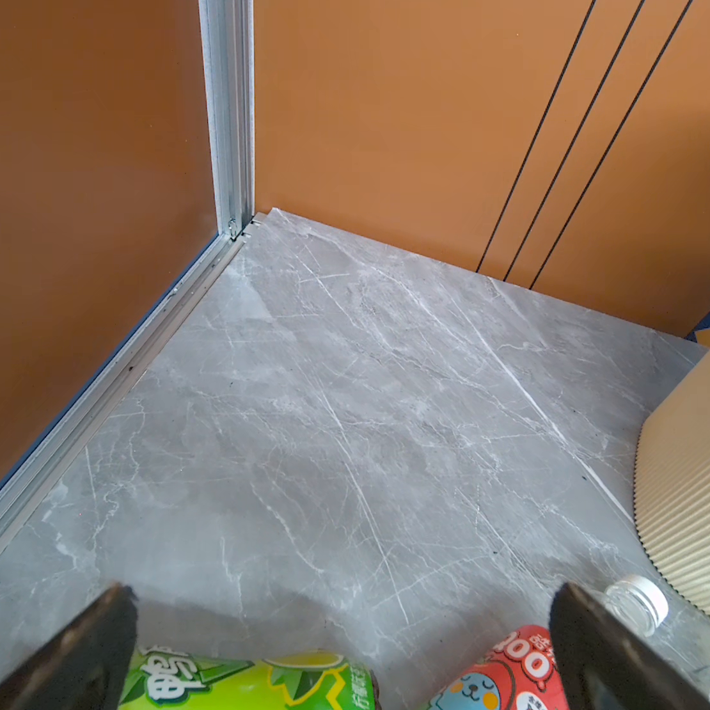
Someone meant to say 'the right one' of the yellow-green labelled bottle located at <236, 698> and the red cartoon-labelled bottle located at <489, 698>, as the camera sees them, but said 'the left one' by mistake. Which did they intend, the red cartoon-labelled bottle located at <489, 698> or the yellow-green labelled bottle located at <236, 698>? the red cartoon-labelled bottle
If this photo were rotated 90 degrees counterclockwise, would the yellow-green labelled bottle located at <236, 698> end up above or below the red cartoon-labelled bottle located at <489, 698>? below
